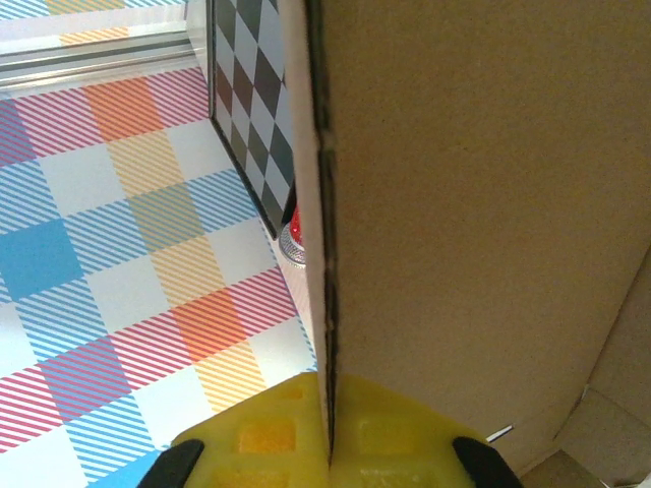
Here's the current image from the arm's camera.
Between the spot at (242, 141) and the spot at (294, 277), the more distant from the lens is the spot at (294, 277).
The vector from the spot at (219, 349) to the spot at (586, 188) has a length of 0.56 m.
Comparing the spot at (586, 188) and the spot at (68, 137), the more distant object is the spot at (68, 137).
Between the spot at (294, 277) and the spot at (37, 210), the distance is 0.36 m.
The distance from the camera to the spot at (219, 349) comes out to 0.60 m.
